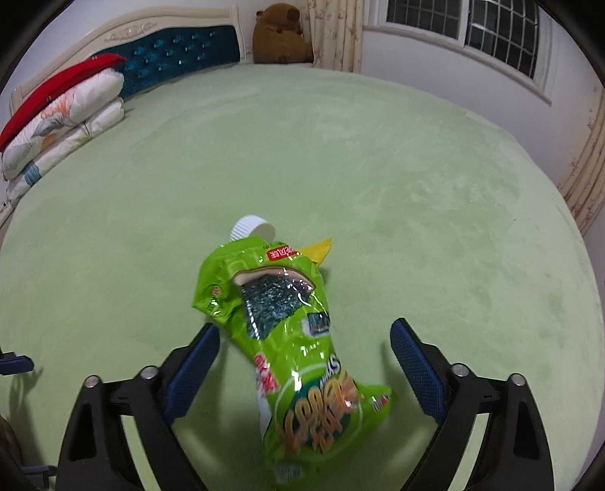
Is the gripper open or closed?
Open

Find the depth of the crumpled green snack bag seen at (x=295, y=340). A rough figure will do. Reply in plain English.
It's about 93 mm away.

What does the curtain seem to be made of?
Fabric

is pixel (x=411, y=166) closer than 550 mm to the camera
Yes

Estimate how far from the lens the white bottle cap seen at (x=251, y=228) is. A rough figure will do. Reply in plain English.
About 143 mm.

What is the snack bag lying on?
A green bed

